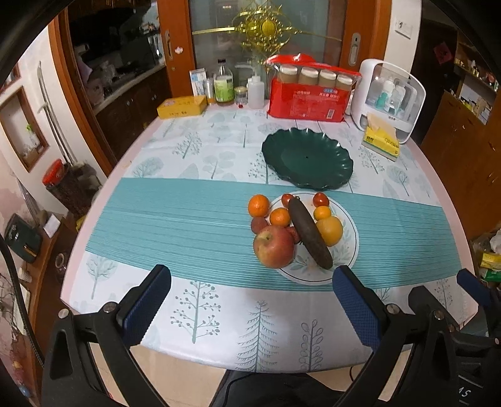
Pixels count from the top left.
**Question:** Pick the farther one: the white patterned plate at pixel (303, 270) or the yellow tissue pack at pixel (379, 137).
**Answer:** yellow tissue pack

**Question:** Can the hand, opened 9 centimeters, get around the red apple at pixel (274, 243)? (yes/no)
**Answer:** yes

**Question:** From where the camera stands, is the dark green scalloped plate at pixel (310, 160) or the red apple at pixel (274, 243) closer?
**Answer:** red apple

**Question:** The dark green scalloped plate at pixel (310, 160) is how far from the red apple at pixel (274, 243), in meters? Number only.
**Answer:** 0.283

